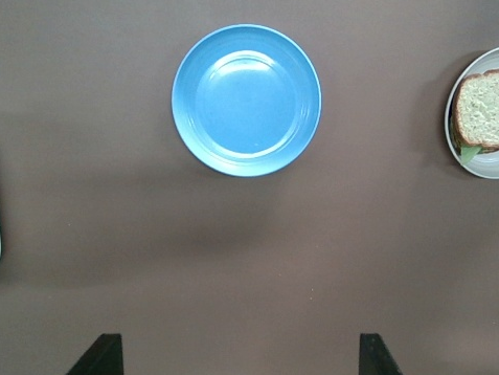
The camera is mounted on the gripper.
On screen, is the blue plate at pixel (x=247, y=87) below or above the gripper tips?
above
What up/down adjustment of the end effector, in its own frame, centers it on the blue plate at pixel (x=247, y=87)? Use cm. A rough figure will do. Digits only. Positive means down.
-17
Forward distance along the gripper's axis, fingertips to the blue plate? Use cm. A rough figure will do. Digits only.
40
